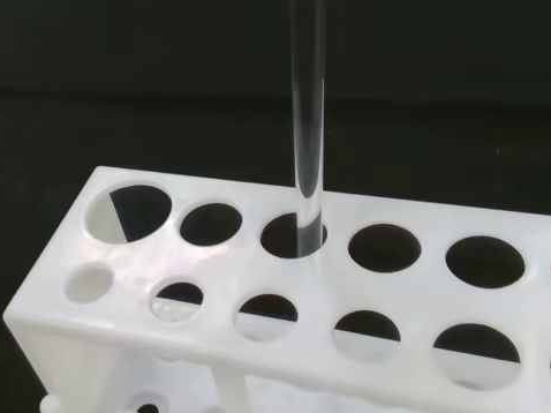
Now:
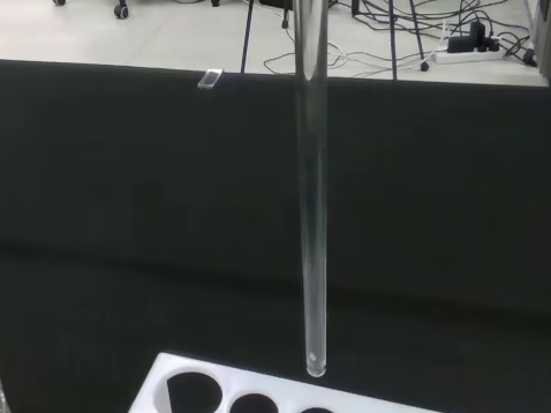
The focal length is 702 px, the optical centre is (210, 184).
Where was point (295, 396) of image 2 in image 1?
[265, 202]
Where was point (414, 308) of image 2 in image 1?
[436, 117]
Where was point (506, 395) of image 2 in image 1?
[550, 204]
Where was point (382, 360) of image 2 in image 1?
[395, 177]
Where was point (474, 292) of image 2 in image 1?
[510, 93]
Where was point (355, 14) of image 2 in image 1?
out of view
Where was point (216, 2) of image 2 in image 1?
out of view
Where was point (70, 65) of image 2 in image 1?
out of view
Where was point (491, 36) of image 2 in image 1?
out of view
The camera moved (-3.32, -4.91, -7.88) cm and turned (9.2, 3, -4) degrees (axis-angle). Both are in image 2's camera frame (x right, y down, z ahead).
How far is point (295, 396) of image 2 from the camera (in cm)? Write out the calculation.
In image 1: (265, 202)
Lens distortion: small
With the camera's turn undone = (265, 202) rotated by (-9.2, -3, 4) degrees = (223, 319)
Disparity in y = 319 - 396 = -77 px
Pixels from centre = 319 - 184 = 135 px
Depth = (focal length * move down - pixels from centre * move ahead) / disparity = (702 * (-4.91) - 135 * (-7.88)) / (-77) = (-3446.82 - (-1063.8)) / (-77) = -2383.02 / (-77) = 30.9 cm
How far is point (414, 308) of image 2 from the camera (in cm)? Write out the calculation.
In image 1: (436, 117)
Lens distortion: small
With the camera's turn undone = (436, 117) rotated by (-9.2, -3, 4) degrees = (396, 244)
Disparity in y = 244 - 308 = -64 px
Pixels from centre = 244 - 184 = 60 px
Depth = (focal length * move down - pixels from centre * move ahead) / disparity = (702 * (-4.91) - 60 * (-7.88)) / (-64) = (-3446.82 - (-472.8)) / (-64) = -2974.02 / (-64) = 46.5 cm
